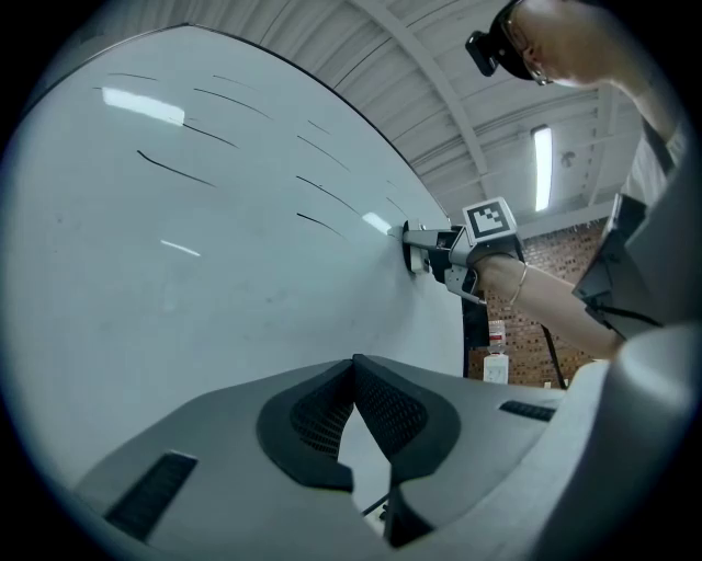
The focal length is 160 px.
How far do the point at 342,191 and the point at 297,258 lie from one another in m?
0.133

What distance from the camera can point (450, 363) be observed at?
0.419m

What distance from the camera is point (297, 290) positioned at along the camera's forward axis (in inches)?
6.05

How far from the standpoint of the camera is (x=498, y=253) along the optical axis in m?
0.186

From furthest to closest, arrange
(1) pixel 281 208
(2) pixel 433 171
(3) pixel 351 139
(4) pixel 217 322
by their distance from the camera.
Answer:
(2) pixel 433 171 → (3) pixel 351 139 → (1) pixel 281 208 → (4) pixel 217 322

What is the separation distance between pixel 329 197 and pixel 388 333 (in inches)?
8.29

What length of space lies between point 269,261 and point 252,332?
0.063 metres

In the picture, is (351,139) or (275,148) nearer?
(275,148)

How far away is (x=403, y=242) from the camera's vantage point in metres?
0.319

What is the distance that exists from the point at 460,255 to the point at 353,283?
15.6 cm

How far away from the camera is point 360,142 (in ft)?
0.970

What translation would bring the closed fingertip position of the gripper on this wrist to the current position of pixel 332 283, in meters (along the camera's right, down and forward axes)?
(-0.030, -0.050, 0.075)

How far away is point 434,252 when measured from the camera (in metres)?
0.270

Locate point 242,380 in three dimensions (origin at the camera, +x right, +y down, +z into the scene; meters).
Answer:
(-0.086, 0.080, 0.105)

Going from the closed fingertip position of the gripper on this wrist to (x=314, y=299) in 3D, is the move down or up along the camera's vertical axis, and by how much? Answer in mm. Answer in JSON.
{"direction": "up", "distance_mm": 33}

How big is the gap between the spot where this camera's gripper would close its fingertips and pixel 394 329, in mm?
153

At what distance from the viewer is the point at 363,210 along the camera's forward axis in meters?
0.250

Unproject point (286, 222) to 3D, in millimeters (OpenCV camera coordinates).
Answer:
(-67, -58, 157)

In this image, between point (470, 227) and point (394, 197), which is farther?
point (394, 197)

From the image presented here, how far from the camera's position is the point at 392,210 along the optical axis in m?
0.319

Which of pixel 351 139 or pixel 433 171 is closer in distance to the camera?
pixel 351 139

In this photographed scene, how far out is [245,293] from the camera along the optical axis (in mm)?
121

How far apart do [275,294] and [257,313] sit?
2.4 centimetres

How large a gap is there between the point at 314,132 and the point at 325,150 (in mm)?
40

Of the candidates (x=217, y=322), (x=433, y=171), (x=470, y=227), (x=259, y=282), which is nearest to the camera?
(x=217, y=322)

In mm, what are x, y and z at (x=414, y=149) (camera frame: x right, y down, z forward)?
(598, -1266, 1302)

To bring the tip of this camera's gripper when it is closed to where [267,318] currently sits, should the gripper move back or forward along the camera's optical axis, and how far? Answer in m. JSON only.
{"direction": "forward", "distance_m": 0.020}
